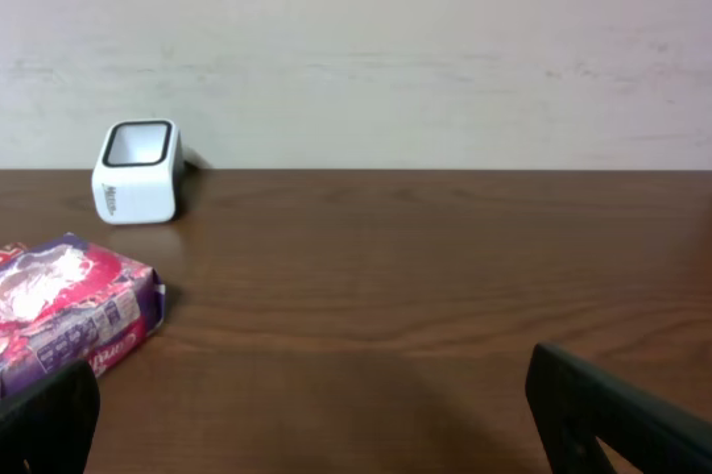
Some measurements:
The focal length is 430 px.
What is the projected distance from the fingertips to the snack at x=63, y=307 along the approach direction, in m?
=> Roughly 0.163 m.
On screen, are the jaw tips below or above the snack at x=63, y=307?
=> Below.
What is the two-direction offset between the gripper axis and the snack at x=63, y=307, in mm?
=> Left by 158 mm; down by 89 mm.
